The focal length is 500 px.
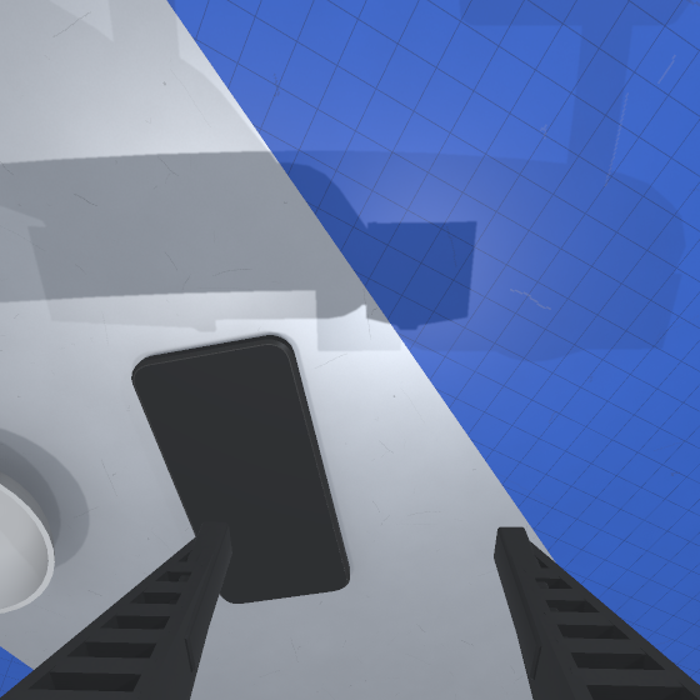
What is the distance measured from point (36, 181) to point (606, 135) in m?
0.225

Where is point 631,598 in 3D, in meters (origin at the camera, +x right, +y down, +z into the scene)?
(0.166, 0.146, 0.296)

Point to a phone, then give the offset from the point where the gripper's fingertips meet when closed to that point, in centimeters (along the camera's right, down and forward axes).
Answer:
[248, 463], offset (-5.3, 0.5, 11.4)

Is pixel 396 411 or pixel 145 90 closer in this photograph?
pixel 145 90

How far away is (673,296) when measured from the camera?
8.69 inches

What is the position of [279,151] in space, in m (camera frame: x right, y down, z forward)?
(-0.028, -0.077, 0.197)

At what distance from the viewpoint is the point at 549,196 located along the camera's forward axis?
0.668 feet

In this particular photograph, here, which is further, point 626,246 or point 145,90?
point 626,246

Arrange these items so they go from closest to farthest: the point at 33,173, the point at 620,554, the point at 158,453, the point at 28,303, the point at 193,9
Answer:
the point at 193,9
the point at 33,173
the point at 28,303
the point at 158,453
the point at 620,554

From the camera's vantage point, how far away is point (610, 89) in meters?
0.188

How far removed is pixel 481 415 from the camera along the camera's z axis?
9.67 inches

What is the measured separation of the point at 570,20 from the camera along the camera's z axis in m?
0.179

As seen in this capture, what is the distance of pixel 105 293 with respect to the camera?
0.723ft

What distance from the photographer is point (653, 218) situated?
0.679ft

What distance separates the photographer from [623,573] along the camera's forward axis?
288 mm

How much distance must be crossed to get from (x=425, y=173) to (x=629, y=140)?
0.079 metres

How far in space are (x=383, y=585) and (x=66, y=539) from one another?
7.05 inches

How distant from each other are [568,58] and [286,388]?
171 millimetres
